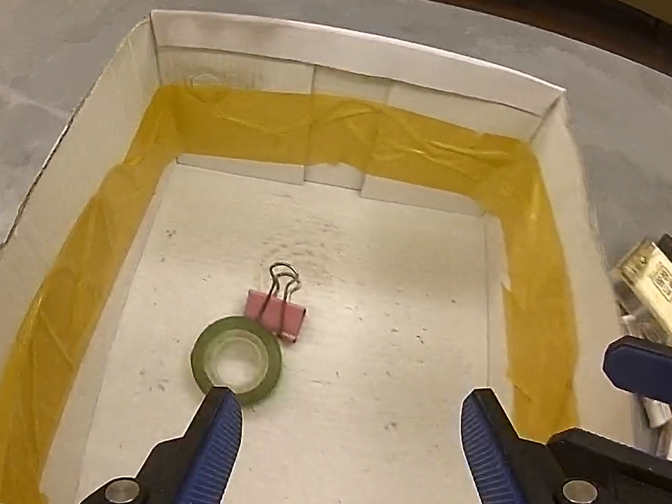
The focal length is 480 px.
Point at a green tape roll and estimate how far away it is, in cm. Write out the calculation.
Pixel: (238, 361)
Opposite edges: (193, 345), (281, 371)
Size in the image = √((281 − 193)² + (371 − 345)²) = 92 px
Actual size ≈ 4.8 cm
Depth = focal length × actual size ÷ size in the image = 480 × 4.8 ÷ 92 = 25.0 cm
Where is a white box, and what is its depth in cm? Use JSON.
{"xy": [351, 71], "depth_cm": 22.7}
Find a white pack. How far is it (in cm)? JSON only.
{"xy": [664, 286], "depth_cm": 29.4}
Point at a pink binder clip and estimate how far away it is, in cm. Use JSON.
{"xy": [278, 310], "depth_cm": 25.9}
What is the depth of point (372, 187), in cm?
30.7
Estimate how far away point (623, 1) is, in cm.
123.9
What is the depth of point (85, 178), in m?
0.19
